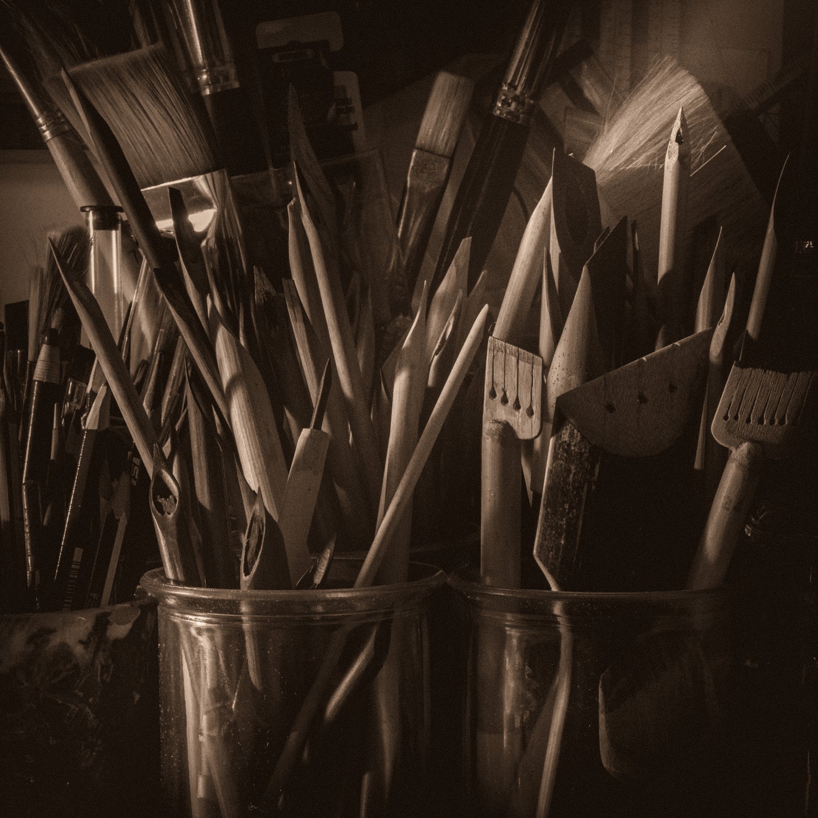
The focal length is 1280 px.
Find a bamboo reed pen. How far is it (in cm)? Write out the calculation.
Location: (672, 234)
Edges: (666, 345), (680, 108)
Size in the image = sqrt((680 - 666)^2 + (345 - 108)^2) = 237 px
Actual size ≈ 7.3 cm
Distance from the camera = focal length * actual size / size in the image = 1280 * 7.3 / 237 = 39.4 cm
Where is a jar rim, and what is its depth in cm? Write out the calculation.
Location: (307, 595)
Edges: (150, 593), (444, 581)
Size in the image = sqrt((444 - 150)^2 + (593 - 581)^2) = 294 px
Actual size ≈ 8.4 cm
Distance from the camera = focal length * actual size / size in the image = 1280 * 8.4 / 294 = 36.6 cm
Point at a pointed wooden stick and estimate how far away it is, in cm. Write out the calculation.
Location: (344, 358)
Edges: (295, 176), (376, 505)
Size in the image = sqrt((376 - 295)^2 + (505 - 176)^2) = 339 px
Actual size ≈ 10.7 cm
Distance from the camera = focal length * actual size / size in the image = 1280 * 10.7 / 339 = 40.4 cm
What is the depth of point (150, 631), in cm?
41.0
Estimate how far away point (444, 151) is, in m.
0.460
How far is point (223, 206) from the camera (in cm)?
42.6
